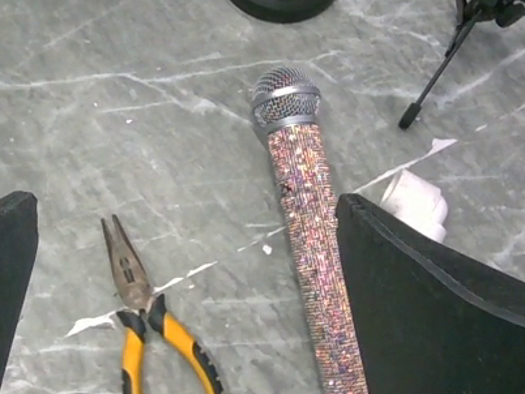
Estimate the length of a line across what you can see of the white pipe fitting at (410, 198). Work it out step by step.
True span ≈ 4.5 cm
Opposite edges: (389, 184), (443, 220)
Span in the image = √((443 - 389)² + (220 - 184)²) = 65 px
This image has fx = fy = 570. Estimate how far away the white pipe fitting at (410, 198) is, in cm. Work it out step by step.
Distance = focal length · true span / span in the image = 570 · 4.5 / 65 = 39.5 cm
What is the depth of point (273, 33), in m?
0.471
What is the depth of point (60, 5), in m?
0.470
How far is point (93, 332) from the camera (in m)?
0.392
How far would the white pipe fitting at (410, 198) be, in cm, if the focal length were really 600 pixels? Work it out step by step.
Distance = focal length · true span / span in the image = 600 · 4.5 / 65 = 41.5 cm
